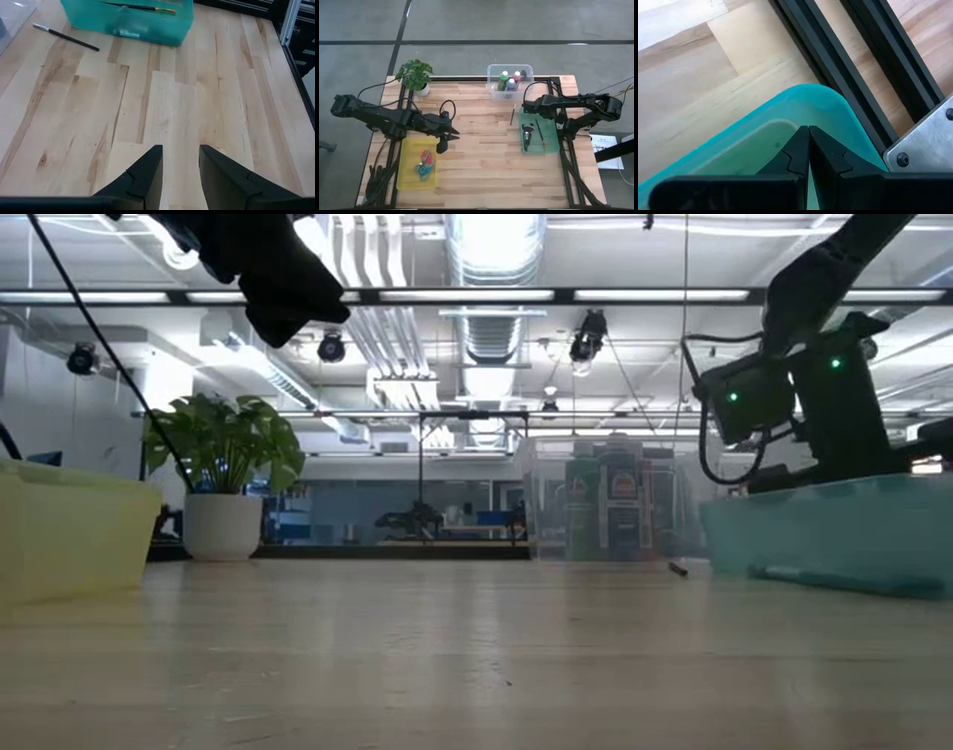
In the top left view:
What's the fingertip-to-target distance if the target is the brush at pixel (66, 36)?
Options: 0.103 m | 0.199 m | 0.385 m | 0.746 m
0.385 m
